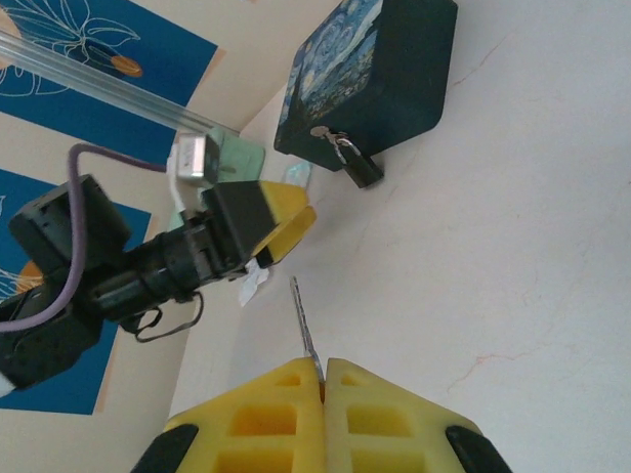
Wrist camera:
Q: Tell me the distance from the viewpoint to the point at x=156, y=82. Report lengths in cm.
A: 82.3 cm
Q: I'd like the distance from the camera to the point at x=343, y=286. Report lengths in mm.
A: 371 mm
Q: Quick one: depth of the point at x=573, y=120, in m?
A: 0.220 m
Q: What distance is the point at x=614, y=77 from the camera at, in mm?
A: 207 mm
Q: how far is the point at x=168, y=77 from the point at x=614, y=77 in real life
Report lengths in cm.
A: 77.7 cm
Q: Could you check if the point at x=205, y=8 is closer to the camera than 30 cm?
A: no
